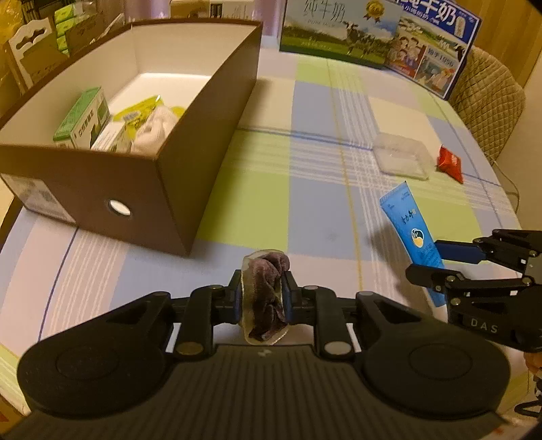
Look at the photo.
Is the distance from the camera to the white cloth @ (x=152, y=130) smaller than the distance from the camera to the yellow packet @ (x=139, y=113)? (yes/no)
yes
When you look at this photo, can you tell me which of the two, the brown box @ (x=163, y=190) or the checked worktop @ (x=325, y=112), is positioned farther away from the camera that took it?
the checked worktop
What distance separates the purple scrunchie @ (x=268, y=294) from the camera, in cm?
roughly 12 centimeters
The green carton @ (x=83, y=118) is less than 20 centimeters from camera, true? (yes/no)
no
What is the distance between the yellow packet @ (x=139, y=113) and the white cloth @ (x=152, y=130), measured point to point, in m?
roughly 0.14 meters
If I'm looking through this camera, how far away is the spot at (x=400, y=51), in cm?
roughly 50 centimeters
